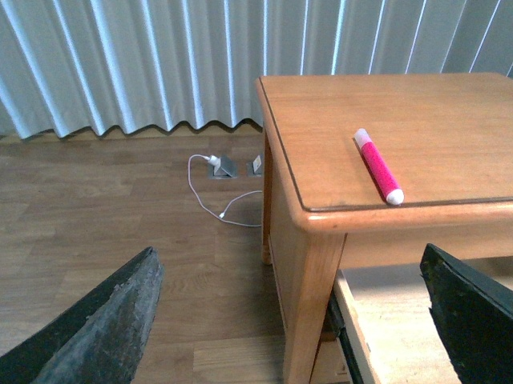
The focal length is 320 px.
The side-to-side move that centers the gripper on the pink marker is 0.114 m to the right.
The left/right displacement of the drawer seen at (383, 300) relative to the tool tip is 0.167 m to the right.
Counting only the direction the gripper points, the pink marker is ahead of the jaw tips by 0.172 m.
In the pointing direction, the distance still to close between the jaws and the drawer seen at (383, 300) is 0.231 m.
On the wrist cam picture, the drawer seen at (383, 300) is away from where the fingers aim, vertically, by 0.274 m down.
